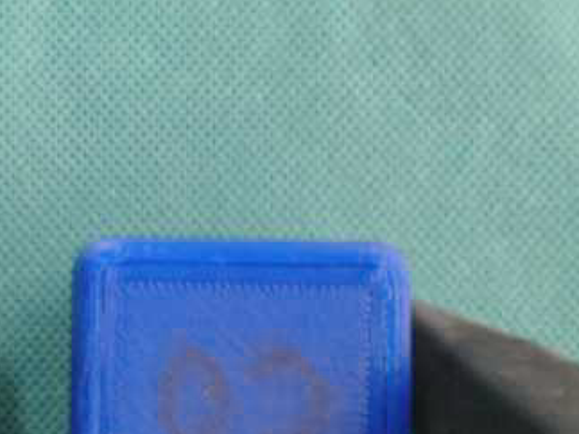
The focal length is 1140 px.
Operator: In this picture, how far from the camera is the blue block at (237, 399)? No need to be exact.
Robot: ~0.14 m.
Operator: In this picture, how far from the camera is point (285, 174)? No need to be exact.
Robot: ~0.18 m.
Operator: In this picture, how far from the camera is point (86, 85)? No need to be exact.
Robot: ~0.18 m.
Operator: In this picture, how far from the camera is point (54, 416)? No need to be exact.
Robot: ~0.17 m.
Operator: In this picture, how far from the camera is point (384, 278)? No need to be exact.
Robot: ~0.14 m.
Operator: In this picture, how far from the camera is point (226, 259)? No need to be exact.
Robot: ~0.14 m.
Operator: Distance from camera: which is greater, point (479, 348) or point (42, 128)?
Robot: Point (42, 128).
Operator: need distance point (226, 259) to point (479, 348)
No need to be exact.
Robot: ~0.03 m.
